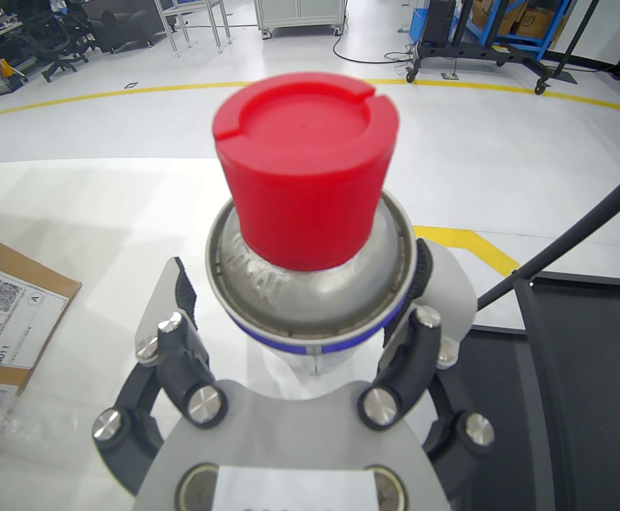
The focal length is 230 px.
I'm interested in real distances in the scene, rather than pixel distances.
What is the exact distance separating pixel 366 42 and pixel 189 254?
301.5cm

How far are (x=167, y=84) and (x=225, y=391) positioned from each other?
282.7 cm

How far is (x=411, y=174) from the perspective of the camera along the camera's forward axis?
1.137 meters

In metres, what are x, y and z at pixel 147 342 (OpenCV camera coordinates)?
(-0.054, 0.033, 0.081)

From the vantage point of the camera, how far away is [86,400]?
189 mm

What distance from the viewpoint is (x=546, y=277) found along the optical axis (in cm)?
39.1

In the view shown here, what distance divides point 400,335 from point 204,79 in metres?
2.696

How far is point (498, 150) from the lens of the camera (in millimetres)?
1174

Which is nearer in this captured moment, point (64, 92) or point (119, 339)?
point (119, 339)

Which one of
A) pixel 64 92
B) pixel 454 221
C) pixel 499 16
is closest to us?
pixel 454 221

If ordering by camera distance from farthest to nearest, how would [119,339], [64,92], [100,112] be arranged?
[64,92], [100,112], [119,339]

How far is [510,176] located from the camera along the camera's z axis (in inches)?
42.01

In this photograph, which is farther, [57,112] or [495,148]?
[57,112]

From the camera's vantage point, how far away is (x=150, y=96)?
197.3 centimetres

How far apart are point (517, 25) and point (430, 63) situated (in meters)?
0.878

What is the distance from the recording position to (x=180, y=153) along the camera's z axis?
146.1 cm

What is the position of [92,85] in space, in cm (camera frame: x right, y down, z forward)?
(-223.3, -175.7, 229.4)

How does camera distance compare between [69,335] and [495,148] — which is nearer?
[69,335]

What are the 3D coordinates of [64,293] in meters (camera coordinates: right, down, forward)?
(-0.247, 0.047, 0.229)

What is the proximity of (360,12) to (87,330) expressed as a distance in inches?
172.49

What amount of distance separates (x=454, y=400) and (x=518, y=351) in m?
0.855

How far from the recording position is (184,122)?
5.485 feet

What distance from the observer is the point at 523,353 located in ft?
2.020
